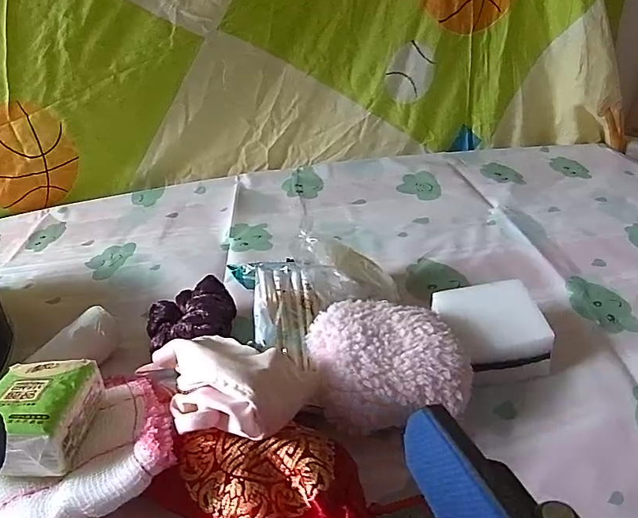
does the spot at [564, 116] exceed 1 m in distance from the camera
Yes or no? No.
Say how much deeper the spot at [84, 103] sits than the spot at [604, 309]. Roughly 0.180 m.
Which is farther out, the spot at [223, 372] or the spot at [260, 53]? The spot at [260, 53].
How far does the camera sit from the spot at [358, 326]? Roughly 0.225 m.
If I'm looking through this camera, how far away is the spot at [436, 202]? Roughly 0.436 m.
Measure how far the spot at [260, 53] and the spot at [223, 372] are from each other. Roughly 0.398 m.
